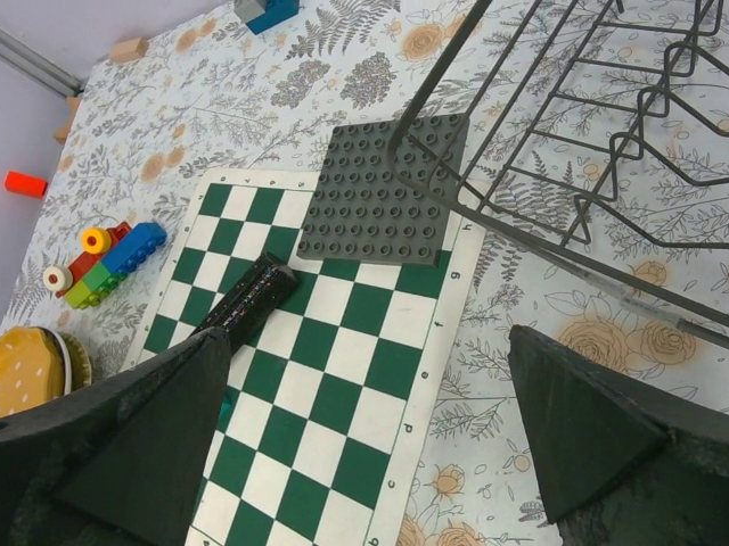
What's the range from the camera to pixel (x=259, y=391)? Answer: 40.2 cm
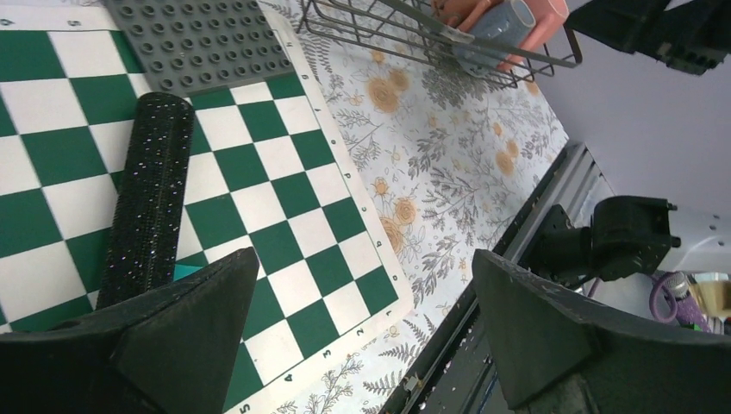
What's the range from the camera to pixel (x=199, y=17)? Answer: 32.0 cm
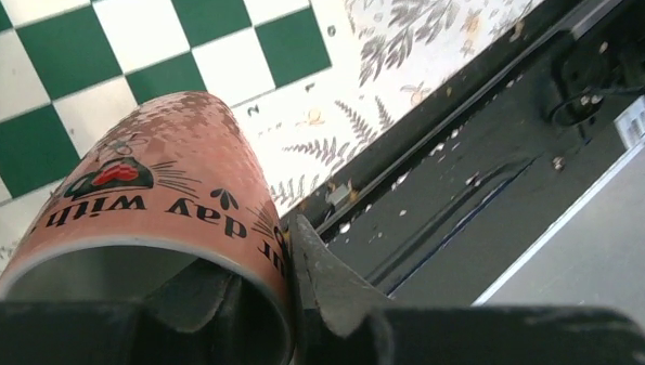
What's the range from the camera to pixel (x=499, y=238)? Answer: 35.9 cm
